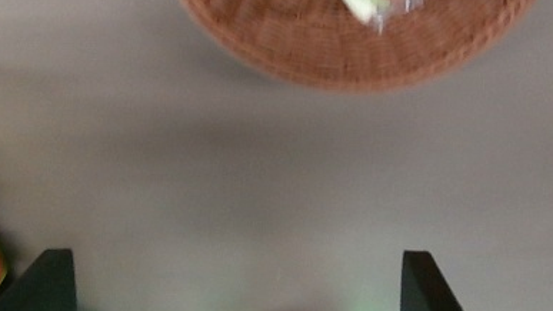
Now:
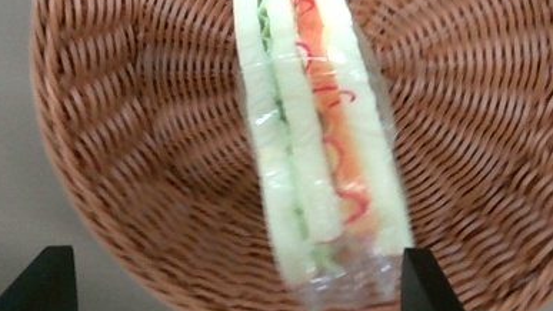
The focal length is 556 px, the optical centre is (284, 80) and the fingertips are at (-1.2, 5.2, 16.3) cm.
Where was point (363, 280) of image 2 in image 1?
[403, 3]
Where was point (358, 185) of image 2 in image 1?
out of view
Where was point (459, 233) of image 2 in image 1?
out of view
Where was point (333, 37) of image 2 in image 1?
out of view
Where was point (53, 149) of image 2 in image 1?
[197, 15]
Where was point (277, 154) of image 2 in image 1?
out of view
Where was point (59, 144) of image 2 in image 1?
[200, 10]
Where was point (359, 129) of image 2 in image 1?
out of view
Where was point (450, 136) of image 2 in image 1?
out of view
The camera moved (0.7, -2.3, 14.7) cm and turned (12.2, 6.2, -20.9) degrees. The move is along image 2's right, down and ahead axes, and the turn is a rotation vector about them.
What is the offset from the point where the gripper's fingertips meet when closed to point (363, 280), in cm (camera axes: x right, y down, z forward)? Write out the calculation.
Match in image 1: (403, 3)
Lens distortion: small
With the camera's turn undone = (403, 3) rotated by (-12.2, -6.2, 20.9) degrees = (340, 156)
Parallax in y = 156 - 280 = -124 px
Pixels from centre = 156 - 80 = 76 px
Depth = (focal length * move down - pixels from centre * move ahead) / parallax = (556 * (-2.3) - 76 * 14.7) / (-124) = (-1278.8 - 1117.2) / (-124) = -2396 / (-124) = 19.3 cm
Right of the camera = (x - centre x) * depth / focal length = (363 - 284) * 19.3 / 556 = 2.7 cm
Down from the camera = (y - centre y) * depth / focal length = (280 - 80) * 19.3 / 556 = 6.9 cm
From the fingertips = (right, down, depth) - fingertips = (2.7, 6.9, 19.3) - (-1.2, 5.2, 16.3) = (3.9, 1.7, 3.0) cm
Is that point where the fingertips would close? no
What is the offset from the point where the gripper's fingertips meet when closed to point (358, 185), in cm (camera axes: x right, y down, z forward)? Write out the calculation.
Match in image 1: out of view, so can't triangulate
Depth by eye ≈ 19.4 cm
Right of the camera = (x - centre x) * depth / focal length = (358 - 284) * 19.4 / 556 = 2.6 cm
Down from the camera = (y - centre y) * depth / focal length = (185 - 80) * 19.4 / 556 = 3.7 cm
From the fingertips = (right, down, depth) - fingertips = (2.6, 3.7, 19.4) - (-1.2, 5.2, 16.3) = (3.8, -1.5, 3.1) cm
Is that point where the fingertips would close? no
